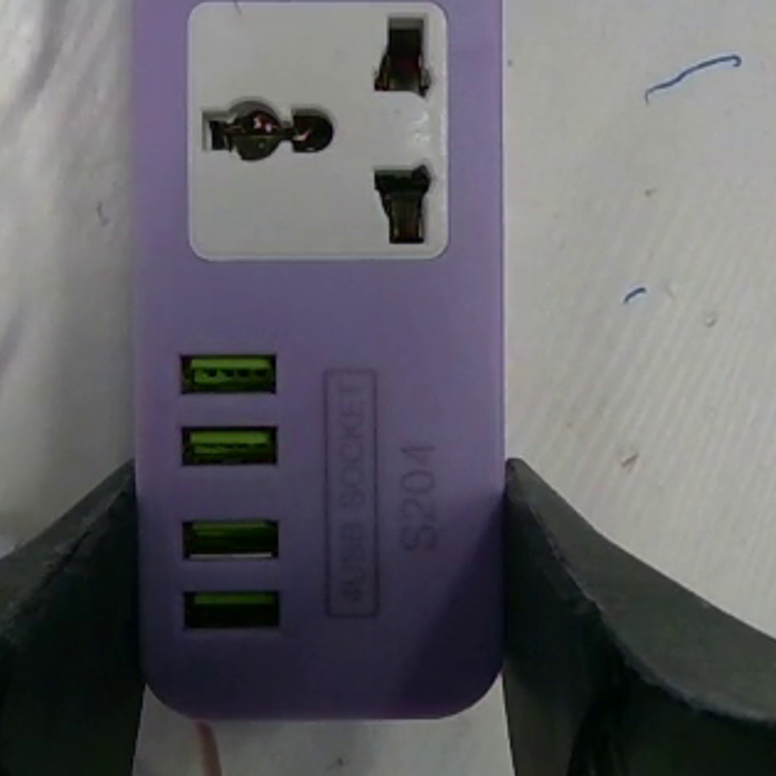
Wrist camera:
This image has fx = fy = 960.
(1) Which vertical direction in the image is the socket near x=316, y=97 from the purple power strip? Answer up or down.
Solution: Up.
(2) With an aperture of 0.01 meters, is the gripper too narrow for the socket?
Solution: Yes.
